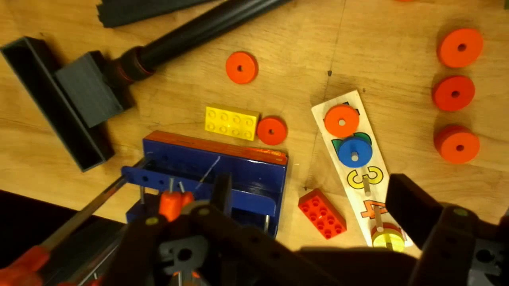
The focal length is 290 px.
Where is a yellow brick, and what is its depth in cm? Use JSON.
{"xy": [232, 121], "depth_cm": 35.5}
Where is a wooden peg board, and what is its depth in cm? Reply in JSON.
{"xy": [363, 203], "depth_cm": 36.7}
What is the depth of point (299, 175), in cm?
38.4
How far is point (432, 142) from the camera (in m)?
0.326
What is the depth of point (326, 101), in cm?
33.1
